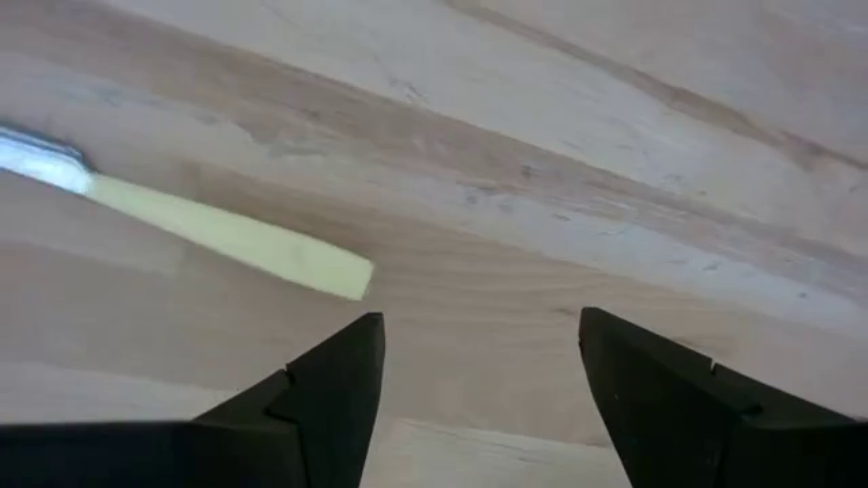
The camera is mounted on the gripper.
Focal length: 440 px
Q: Do you know how far the fingertips are from the cream-handled knife, in inches?
A: 3.8 inches
